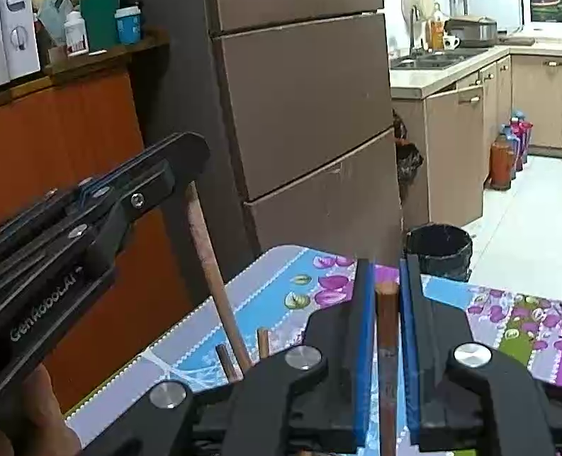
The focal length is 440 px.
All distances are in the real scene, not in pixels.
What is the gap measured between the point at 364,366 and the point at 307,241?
3.240ft

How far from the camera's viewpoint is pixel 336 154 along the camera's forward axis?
3.522ft

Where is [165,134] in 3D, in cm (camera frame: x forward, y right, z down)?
(108.8, -30.7, -22.9)

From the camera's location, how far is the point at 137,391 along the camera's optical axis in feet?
1.754

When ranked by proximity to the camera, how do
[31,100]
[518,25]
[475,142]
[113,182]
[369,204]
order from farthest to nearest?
[518,25]
[475,142]
[369,204]
[31,100]
[113,182]

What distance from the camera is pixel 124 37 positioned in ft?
2.754

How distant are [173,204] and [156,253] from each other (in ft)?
0.445

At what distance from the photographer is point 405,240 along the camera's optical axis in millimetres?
1661

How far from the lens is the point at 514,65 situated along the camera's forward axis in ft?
8.036

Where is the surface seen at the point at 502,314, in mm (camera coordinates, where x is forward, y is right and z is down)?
(518, 285, 123)

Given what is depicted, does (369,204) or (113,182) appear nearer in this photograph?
(113,182)

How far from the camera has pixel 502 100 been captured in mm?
2364

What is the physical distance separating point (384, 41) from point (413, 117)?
56.1 centimetres

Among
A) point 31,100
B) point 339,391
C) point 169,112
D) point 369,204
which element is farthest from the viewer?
point 369,204

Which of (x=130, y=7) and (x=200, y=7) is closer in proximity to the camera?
(x=200, y=7)

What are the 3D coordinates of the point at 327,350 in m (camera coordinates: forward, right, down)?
(0.092, 0.009, 0.027)

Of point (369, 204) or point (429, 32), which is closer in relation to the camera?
point (369, 204)

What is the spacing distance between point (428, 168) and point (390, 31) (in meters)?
1.037

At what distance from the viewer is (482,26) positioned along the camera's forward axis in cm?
235.3

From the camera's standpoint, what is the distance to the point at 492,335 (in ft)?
1.612

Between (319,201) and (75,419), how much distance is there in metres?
0.757

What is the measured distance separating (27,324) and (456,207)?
1.978 metres

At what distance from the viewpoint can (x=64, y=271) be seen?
10.7 centimetres
